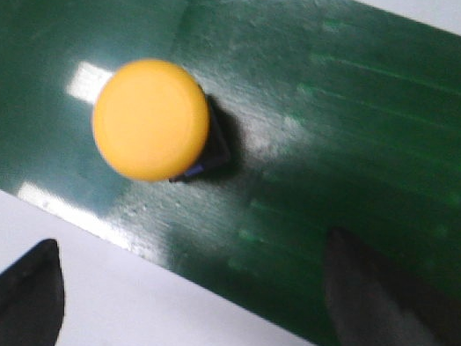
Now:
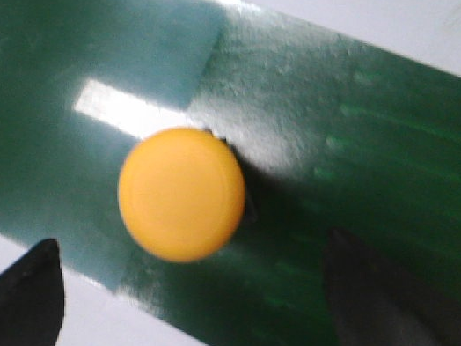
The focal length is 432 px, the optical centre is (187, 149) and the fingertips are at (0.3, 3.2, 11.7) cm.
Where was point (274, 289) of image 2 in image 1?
[249, 226]
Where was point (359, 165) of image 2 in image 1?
[326, 109]
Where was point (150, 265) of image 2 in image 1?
[132, 208]
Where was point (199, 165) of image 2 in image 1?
[166, 93]
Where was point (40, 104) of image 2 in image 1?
[24, 60]
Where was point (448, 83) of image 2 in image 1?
[411, 28]
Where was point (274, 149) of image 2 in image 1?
[246, 96]
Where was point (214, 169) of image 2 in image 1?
[179, 97]
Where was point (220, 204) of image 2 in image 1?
[185, 128]
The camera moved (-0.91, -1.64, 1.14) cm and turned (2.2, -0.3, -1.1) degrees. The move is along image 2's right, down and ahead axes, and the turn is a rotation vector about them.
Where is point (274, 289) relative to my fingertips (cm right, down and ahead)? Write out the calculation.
In image 1: (249, 226)
Lens distortion: small
With the camera's turn undone = (249, 226) rotated by (-2.2, 0.3, 1.1) degrees = (250, 245)
Shift in y = 245 − 289 = -44 px
Pixels from centre = 245 − 149 = 96 px
Depth = (focal length × move down − pixels from centre × move ahead) ÷ shift = (432 × (-1.64) − 96 × 1.14) ÷ (-44) = (-708.48 − 109.44) ÷ (-44) = -817.92 ÷ (-44) = 18.6 cm
Right of the camera = (x − centre x) × depth ÷ focal length = (274 − 187) × 18.6 ÷ 432 = 3.7 cm
Down from the camera = (y − centre y) × depth ÷ focal length = (289 − 149) × 18.6 ÷ 432 = 6.0 cm
Offset = (right, down, depth) − fingertips = (3.7, 6.0, 18.6) − (0.3, 3.2, 11.7) = (3.4, 2.8, 6.9) cm
If I closed now, would that point be between the fingertips? no
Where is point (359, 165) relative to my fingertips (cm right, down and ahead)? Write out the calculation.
In image 1: (326, 109)
Lens distortion: small
With the camera's turn undone = (326, 109) rotated by (-2.2, 0.3, 1.1) degrees = (329, 128)
Shift in y = 128 − 165 = -37 px
Pixels from centre = 128 − 149 = -21 px
Depth = (focal length × move down − pixels from centre × move ahead) ÷ shift = (432 × (-1.64) − (-21) × 1.14) ÷ (-37) = (-708.48 − (-23.94)) ÷ (-37) = -684.54 ÷ (-37) = 18.5 cm
Right of the camera = (x − centre x) × depth ÷ focal length = (359 − 187) × 18.5 ÷ 432 = 7.4 cm
Down from the camera = (y − centre y) × depth ÷ focal length = (165 − 149) × 18.5 ÷ 432 = 0.7 cm
Offset = (right, down, depth) − fingertips = (7.4, 0.7, 18.5) − (0.3, 3.2, 11.7) = (7.1, -2.5, 6.8) cm
If I closed now, would that point be between the fingertips? no
